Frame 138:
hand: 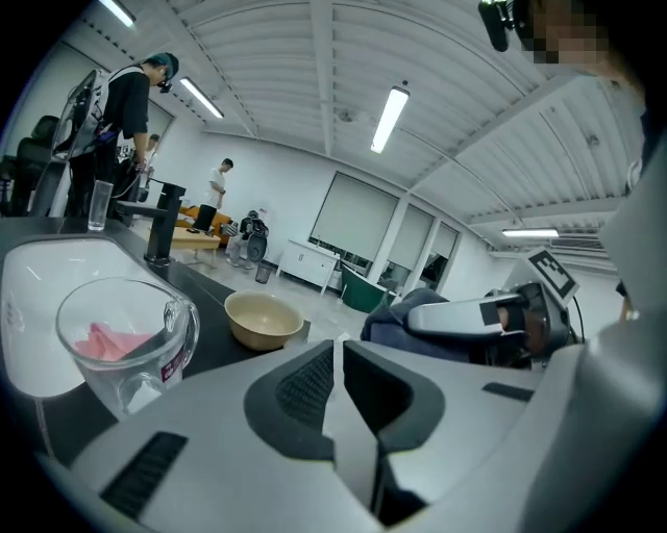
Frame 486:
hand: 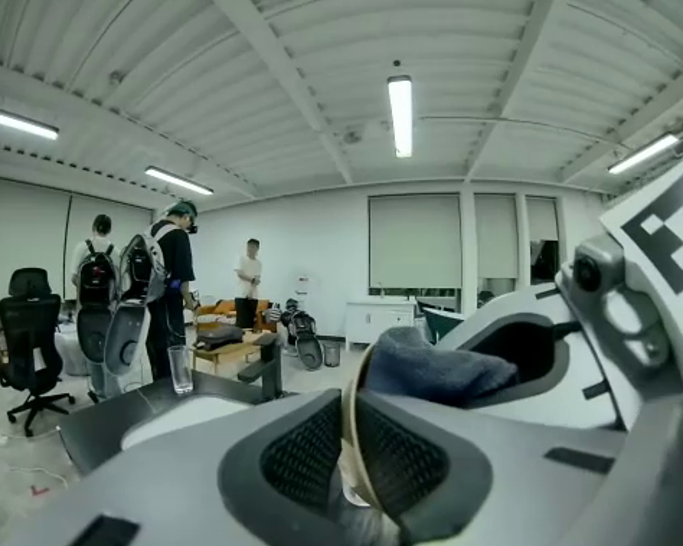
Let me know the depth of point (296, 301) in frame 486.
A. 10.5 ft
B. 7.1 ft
A

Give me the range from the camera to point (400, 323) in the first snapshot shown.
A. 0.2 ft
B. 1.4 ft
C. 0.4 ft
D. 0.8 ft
C

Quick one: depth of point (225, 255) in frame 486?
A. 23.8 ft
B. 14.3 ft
B

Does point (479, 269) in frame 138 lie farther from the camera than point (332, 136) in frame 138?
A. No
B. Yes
B

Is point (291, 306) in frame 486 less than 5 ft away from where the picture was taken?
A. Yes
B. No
B

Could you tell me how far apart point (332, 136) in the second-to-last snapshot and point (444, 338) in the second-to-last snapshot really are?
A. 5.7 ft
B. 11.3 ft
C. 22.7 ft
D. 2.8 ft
B

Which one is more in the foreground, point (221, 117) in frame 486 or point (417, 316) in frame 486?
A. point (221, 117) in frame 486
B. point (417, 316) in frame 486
A

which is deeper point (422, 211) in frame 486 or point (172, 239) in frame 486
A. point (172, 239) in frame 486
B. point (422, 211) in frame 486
B

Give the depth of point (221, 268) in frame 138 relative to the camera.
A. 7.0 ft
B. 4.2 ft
A

